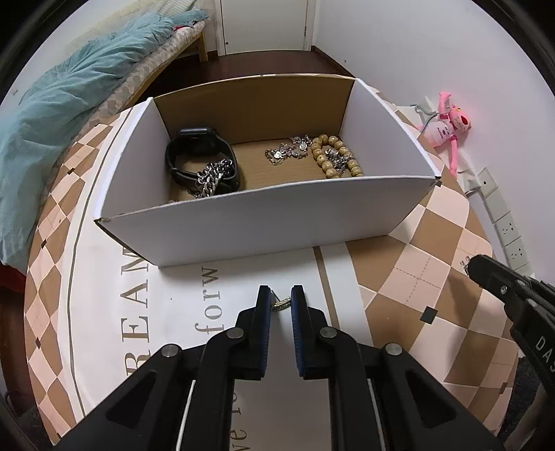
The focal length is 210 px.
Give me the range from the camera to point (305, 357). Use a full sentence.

The estimated depth of point (305, 357) from the camera is 0.067 m.

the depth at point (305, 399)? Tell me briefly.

The depth at point (305, 399) is 0.100 m.

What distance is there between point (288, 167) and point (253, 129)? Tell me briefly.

distance from point (288, 167) to point (253, 129) is roughly 0.048 m

